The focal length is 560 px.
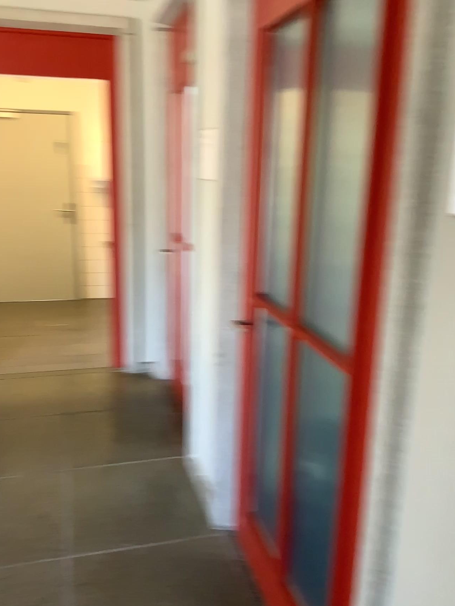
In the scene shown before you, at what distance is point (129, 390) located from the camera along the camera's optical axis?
12.9 feet

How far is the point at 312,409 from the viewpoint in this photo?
261 cm

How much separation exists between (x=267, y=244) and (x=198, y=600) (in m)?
1.35

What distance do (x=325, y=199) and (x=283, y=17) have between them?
99 cm

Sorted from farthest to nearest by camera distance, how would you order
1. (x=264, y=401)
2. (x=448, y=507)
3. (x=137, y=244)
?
(x=137, y=244) > (x=264, y=401) > (x=448, y=507)

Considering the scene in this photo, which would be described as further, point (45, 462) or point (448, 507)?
point (45, 462)

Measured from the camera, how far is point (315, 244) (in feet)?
8.76

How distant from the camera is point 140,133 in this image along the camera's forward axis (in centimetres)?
391

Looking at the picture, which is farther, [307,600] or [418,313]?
[307,600]

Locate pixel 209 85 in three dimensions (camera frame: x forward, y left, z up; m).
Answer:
(2.20, 0.07, 0.85)

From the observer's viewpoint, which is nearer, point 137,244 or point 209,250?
point 209,250

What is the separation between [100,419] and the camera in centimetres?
346

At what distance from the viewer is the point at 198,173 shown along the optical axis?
239 centimetres

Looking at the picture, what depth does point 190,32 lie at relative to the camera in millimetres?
2855

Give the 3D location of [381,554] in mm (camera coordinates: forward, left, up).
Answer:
(1093, -298, -488)

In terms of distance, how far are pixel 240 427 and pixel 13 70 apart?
9.59 feet

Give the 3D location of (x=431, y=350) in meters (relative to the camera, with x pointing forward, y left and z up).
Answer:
(0.91, -0.33, -0.08)

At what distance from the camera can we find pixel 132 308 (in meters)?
4.21

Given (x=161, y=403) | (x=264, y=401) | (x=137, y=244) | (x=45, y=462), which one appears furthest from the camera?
(x=137, y=244)

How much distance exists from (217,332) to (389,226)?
1362mm

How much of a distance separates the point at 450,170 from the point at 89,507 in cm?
227

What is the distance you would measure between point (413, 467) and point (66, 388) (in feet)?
10.8

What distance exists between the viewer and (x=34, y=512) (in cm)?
253
